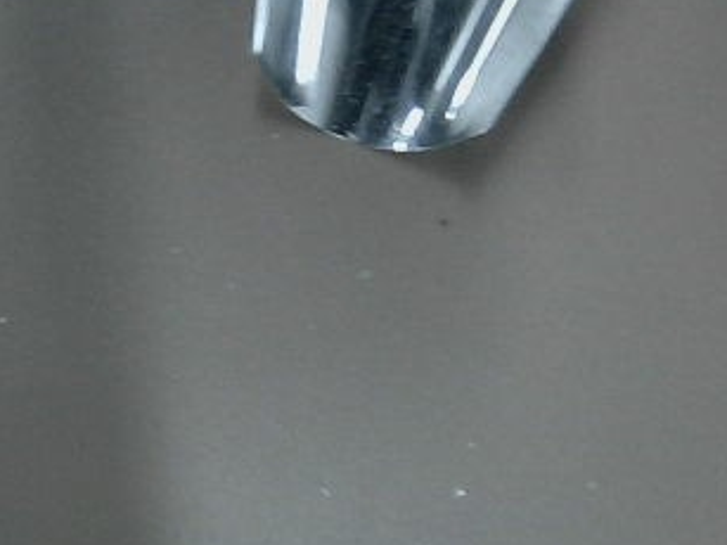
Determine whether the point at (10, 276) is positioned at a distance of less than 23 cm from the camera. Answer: no
